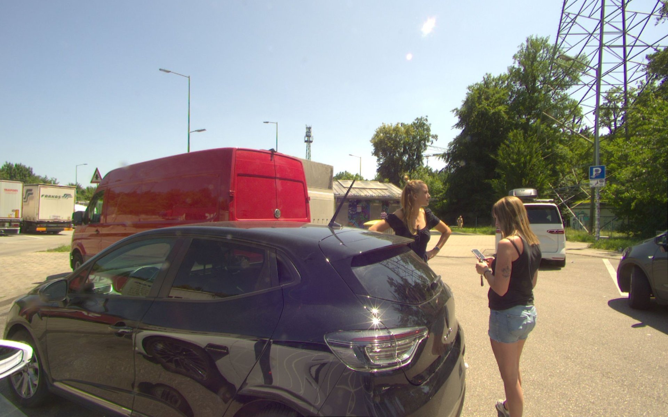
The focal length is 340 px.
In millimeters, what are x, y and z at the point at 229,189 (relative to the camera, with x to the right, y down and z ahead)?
(-1505, -353, 4909)

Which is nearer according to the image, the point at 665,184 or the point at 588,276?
the point at 588,276

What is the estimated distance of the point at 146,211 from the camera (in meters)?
6.20

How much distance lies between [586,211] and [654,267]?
38441mm

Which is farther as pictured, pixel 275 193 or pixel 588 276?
pixel 588 276

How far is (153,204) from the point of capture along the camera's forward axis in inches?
239

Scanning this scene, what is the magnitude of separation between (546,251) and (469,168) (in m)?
51.2

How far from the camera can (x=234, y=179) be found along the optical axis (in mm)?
4964

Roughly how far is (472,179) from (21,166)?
84428 millimetres

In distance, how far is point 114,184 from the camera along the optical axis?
7.15m

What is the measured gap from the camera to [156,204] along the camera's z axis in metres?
6.02

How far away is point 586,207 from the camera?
119 feet

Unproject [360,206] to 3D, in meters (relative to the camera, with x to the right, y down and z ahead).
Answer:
(2.30, -0.68, 29.65)

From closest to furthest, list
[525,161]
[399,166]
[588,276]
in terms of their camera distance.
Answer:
[588,276] < [525,161] < [399,166]

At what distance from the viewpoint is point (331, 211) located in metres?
9.46

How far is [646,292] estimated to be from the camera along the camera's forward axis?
5.20 m

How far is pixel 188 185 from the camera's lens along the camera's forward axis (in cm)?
547

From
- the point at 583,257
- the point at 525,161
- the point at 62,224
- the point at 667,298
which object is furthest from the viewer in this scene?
the point at 525,161

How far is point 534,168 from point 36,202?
42.7 metres

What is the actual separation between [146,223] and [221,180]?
2.14 metres

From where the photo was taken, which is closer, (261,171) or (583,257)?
(261,171)

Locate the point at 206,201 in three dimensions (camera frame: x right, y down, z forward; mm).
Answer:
(-1942, -196, 5164)

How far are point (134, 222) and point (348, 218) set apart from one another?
77.0 feet
